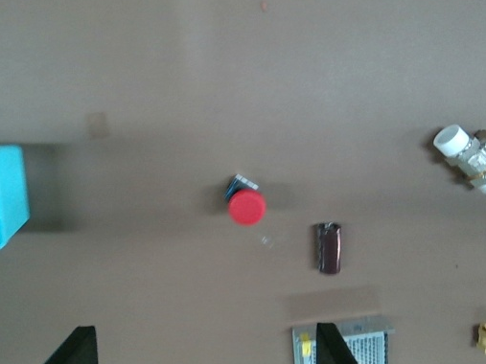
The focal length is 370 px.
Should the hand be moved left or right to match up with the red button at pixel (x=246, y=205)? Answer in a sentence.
Measured against the claw, the red button at pixel (x=246, y=205) lies right.
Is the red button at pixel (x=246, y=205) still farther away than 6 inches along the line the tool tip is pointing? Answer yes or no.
yes
